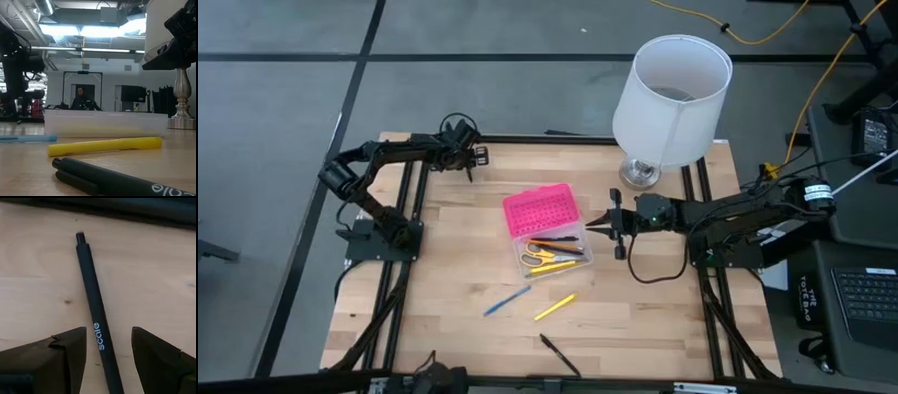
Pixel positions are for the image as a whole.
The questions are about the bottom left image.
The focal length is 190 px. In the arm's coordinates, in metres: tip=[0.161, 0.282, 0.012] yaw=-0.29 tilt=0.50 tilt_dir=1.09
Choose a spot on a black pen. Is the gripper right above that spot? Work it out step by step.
Black pen: pixel (90, 296)
Going straight down, the gripper lands at: (99, 334)
Error right in the image ≈ -0.006 m
Error up in the image ≈ 0.025 m
Image right, in the arm's axes = (cos(yaw), sin(yaw)) = (cos(-0.29), sin(-0.29)) = (0.958, -0.286)
Image up, in the arm's axes = (-sin(yaw), cos(yaw)) = (0.286, 0.958)
Move = error right × image right + error up × image up = -0.006 × (0.958, -0.286) + 0.025 × (0.286, 0.958) = (0.001, 0.026) m
Target = tip + move = (0.161, 0.282) + (0.001, 0.026) = (0.162, 0.308) m
Distance to move = √(0.001² + 0.026²) = 0.026 m
Lined up (within 0.02 m)? 0.026 ≥ 0.02, so no
